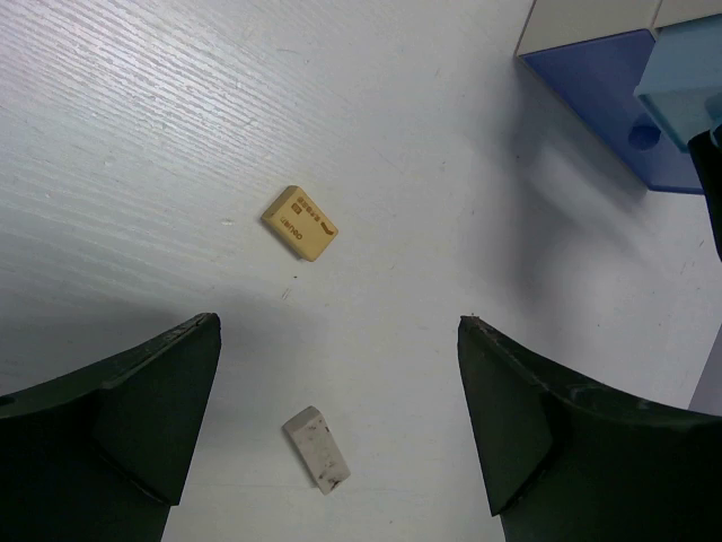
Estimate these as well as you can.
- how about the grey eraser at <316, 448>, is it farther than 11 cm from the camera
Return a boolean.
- true
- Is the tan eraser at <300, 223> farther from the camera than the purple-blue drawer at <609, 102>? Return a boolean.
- false
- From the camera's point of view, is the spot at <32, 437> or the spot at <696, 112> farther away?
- the spot at <696, 112>
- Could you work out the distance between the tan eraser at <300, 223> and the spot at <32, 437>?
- My estimate is 15.9 cm.
